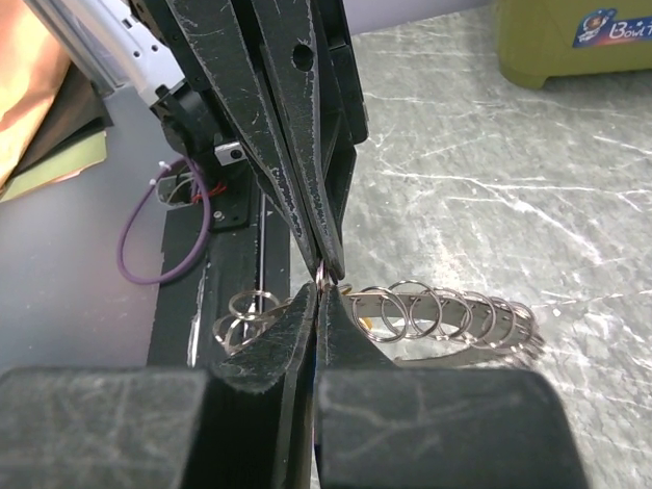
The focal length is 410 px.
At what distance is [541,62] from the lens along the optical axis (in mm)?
481

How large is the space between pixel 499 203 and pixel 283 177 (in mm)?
360

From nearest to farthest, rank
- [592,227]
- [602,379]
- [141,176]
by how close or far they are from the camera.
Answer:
[602,379], [592,227], [141,176]

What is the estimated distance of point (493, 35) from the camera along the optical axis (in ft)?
1.949

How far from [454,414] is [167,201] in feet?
1.859

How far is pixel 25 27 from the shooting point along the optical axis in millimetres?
735

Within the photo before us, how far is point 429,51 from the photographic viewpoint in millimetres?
605

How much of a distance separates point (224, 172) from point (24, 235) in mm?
312

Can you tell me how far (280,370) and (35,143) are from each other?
795 mm

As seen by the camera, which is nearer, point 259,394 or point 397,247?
point 259,394

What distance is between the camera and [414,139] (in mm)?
519

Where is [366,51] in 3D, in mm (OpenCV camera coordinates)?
(64, -304, 639)

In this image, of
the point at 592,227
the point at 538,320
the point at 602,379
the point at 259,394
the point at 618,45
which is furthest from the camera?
the point at 618,45

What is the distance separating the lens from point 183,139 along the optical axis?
0.445 m

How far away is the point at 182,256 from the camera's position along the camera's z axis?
0.494m

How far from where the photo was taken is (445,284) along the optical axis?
0.409 metres

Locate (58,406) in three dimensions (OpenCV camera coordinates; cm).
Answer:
(-2.1, 1.3, 3.3)

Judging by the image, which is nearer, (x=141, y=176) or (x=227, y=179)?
(x=227, y=179)

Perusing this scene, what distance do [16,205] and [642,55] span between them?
0.857 meters

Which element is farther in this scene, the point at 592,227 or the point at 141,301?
the point at 141,301

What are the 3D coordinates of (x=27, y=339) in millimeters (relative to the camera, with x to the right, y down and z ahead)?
(-351, 112, 483)

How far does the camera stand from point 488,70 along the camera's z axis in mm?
558

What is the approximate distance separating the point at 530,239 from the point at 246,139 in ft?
1.168
